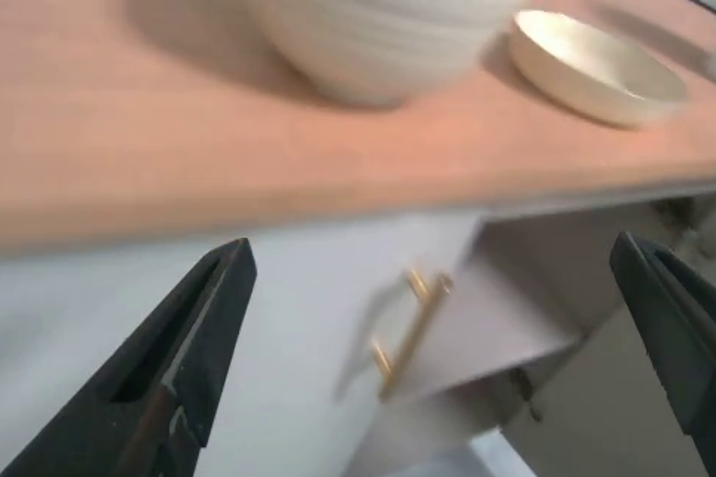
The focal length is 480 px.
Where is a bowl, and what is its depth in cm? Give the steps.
Location: (581, 76)
Opposite edges: (509, 36), (678, 109)
Size in the image = √((678 - 509)² + (109 - 36)²) = 184 px
Real size ≈ 12.9 cm
Distance from the camera = focal length · real size / size in the image = 480 · 12.9 / 184 = 33.7 cm
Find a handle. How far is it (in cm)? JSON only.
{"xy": [433, 294], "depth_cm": 31.1}
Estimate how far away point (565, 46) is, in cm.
40.2
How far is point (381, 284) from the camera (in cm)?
28.9
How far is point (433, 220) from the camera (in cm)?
26.0
